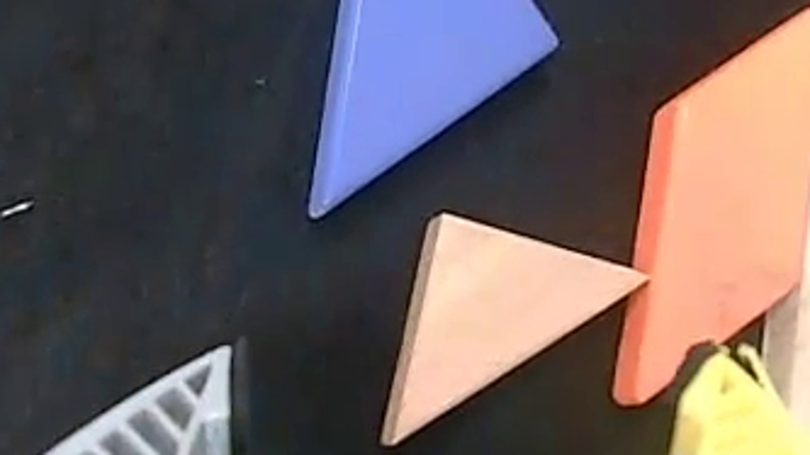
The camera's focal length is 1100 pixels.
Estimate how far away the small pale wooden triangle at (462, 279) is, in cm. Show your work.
Physical size ~ 2.5 cm
Edge pixels: (429, 226), (516, 364)
Size in the image = sqrt((516 - 429)**2 + (364 - 226)**2) = 163 px
Depth = focal length * physical size / size in the image = 1100 * 2.5 / 163 = 16.9 cm
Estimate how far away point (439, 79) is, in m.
0.165
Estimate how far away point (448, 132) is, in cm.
17.2
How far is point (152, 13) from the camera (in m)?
0.165
